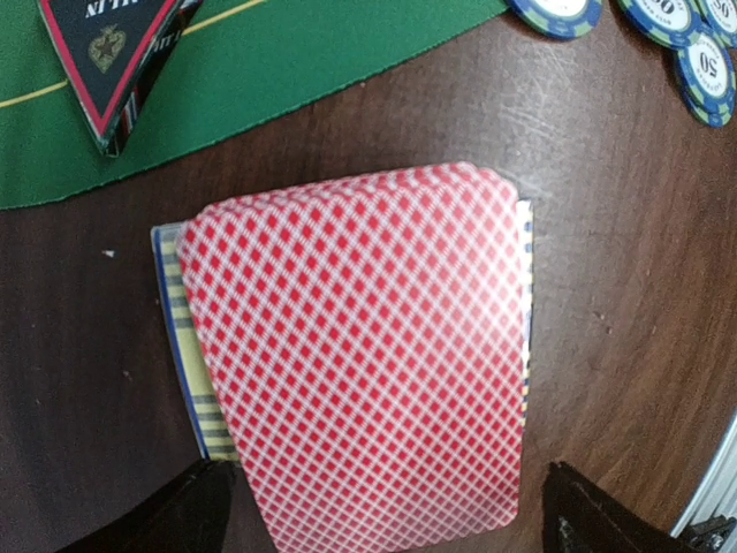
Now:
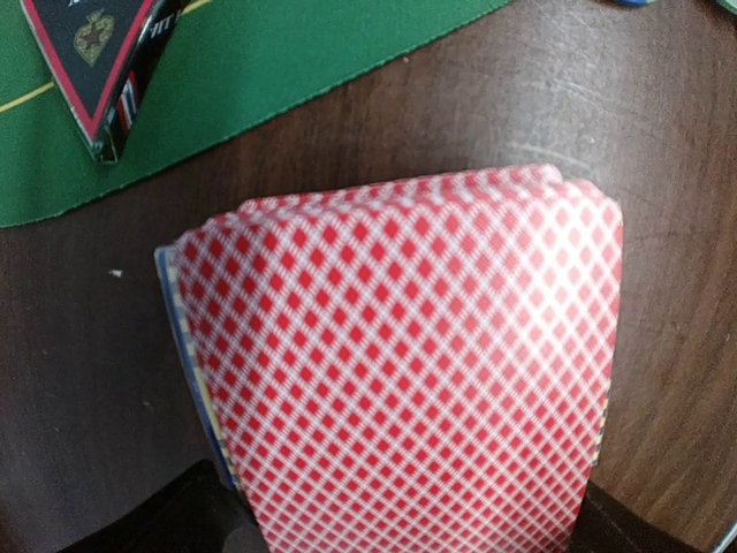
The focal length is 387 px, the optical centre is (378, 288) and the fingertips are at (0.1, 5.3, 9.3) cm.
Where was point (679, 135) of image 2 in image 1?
[600, 149]
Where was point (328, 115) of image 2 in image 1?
[297, 128]
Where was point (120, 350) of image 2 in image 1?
[106, 324]
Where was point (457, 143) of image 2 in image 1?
[401, 153]
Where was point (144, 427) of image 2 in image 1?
[122, 398]
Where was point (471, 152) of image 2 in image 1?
[412, 161]
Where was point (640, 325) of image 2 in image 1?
[565, 313]
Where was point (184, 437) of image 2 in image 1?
[159, 404]
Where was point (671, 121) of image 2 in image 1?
[593, 137]
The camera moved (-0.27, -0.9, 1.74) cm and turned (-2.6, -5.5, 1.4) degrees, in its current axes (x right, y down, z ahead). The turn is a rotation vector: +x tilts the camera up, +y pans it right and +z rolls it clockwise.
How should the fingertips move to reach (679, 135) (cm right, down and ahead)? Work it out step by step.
Same point in image 1: (600, 149)
Lens distortion: too large to triangulate
Depth ≈ 7.8 cm
Right of the camera ≈ 8.3 cm
Down from the camera ≈ -4.2 cm
Offset = (right, down, depth) - fingertips = (8.3, -4.2, 7.8) - (0.1, 5.3, 9.3) = (8.2, -9.5, -1.5) cm
Would closing now pinch that exact spot? no
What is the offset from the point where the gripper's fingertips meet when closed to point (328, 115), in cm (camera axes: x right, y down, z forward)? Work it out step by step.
Same point in image 1: (297, 128)
Lens distortion: small
Without the rotation = (297, 128) rotated by (2.6, 5.5, -1.4) degrees = (330, 111)
Disparity in y = 111 - 115 = -4 px, too small to triangulate
Depth ≈ 7.8 cm
Right of the camera ≈ -1.1 cm
Down from the camera ≈ -3.7 cm
Offset = (right, down, depth) - fingertips = (-1.1, -3.7, 7.8) - (0.1, 5.3, 9.3) = (-1.2, -9.0, -1.5) cm
Would closing now pinch that exact spot? no
